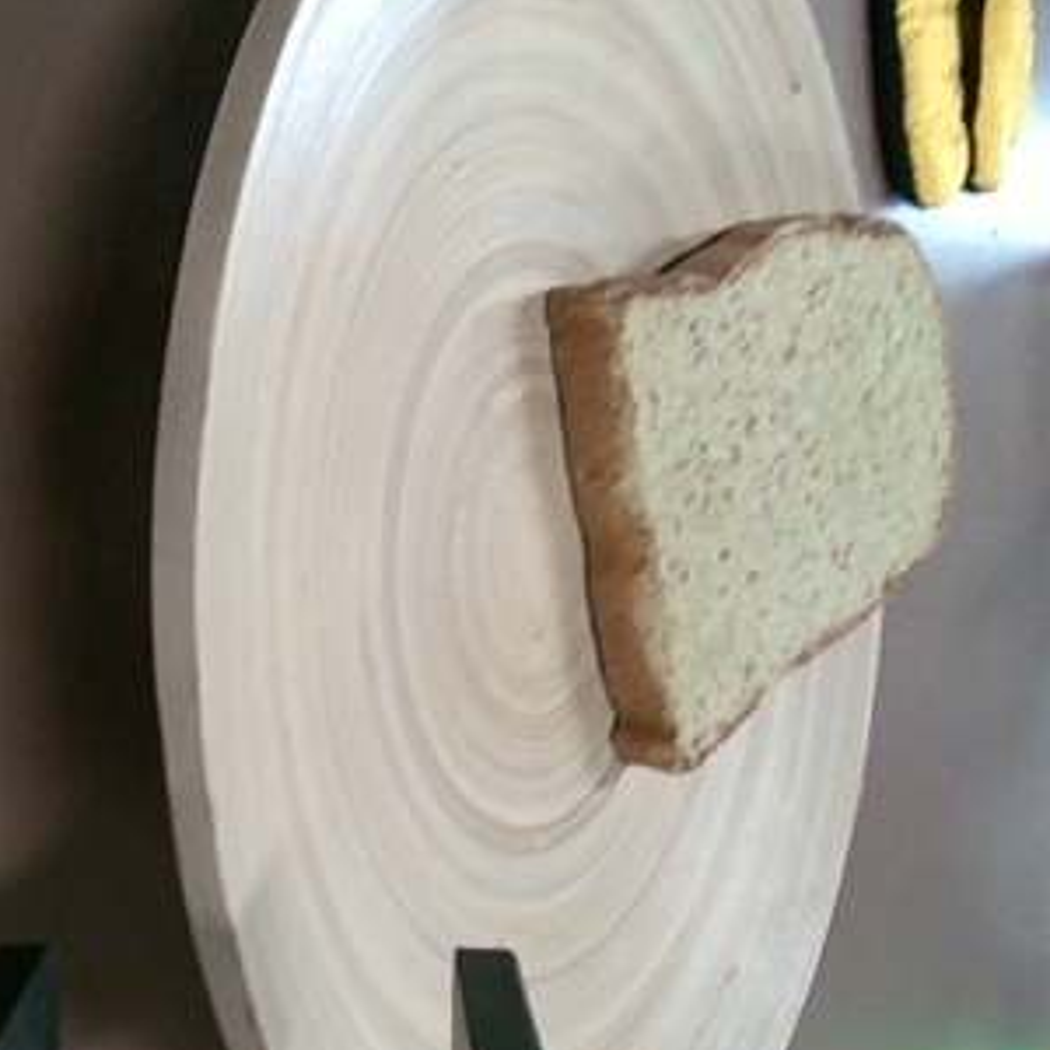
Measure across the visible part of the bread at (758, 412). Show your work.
Real size ≈ 11.0 cm
Opposite edges: (730, 233), (798, 662)
Apparent size = √((798 − 730)² + (662 − 233)²) = 434 px
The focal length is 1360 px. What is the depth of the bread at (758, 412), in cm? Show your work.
Depth = focal length × real size ÷ apparent size = 1360 × 11.0 ÷ 434 = 34.5 cm
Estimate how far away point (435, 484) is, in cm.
26.4
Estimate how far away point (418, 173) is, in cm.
24.4
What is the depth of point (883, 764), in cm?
58.6
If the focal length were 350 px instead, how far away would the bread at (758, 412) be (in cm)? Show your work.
Depth = focal length × real size ÷ apparent size = 350 × 11.0 ÷ 434 = 8.9 cm
